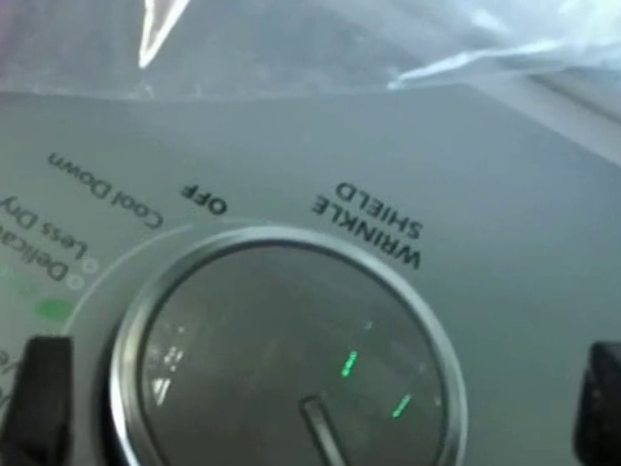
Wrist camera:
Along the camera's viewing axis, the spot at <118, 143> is 20.8cm out.
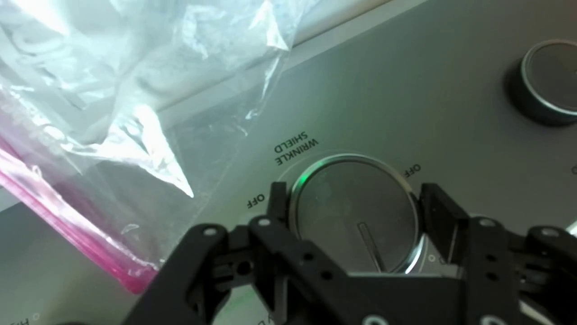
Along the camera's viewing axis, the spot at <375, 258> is 14.5cm out.
